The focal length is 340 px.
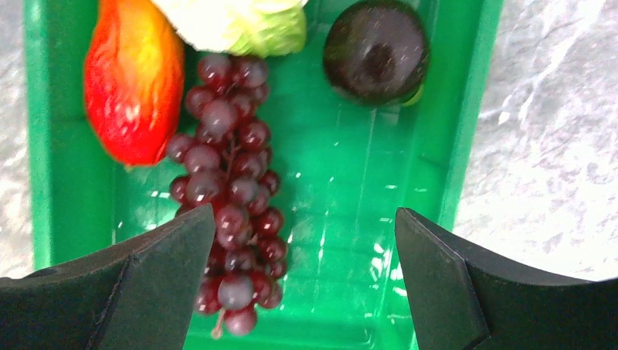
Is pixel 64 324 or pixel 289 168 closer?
pixel 64 324

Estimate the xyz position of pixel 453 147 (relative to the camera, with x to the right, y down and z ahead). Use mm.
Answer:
(83, -16, 190)

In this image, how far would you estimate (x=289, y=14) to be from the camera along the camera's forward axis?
0.608 feet

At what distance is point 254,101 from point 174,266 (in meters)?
0.128

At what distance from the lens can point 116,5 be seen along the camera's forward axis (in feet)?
0.613

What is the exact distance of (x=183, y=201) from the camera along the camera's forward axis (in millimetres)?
221

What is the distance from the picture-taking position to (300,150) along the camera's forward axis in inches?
9.85

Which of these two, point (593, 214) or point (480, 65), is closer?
point (480, 65)

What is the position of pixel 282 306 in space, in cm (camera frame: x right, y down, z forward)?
(-2.2, 10.8, 27.8)

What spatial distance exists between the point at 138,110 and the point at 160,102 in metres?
0.013

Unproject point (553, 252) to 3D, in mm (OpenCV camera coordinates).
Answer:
(206, 65, 275)

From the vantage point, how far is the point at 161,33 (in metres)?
0.194

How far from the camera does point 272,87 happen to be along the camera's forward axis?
0.786 feet

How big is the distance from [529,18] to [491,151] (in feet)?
0.322

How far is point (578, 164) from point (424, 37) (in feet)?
0.603

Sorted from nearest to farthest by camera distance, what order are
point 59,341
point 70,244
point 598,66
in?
1. point 59,341
2. point 70,244
3. point 598,66

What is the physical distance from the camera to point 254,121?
0.212 meters

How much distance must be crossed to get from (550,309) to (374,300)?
0.799ft

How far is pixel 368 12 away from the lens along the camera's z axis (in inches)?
7.10

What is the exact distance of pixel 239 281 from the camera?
7.65 inches

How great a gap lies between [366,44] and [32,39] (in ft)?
0.567

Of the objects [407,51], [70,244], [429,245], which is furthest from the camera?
[70,244]
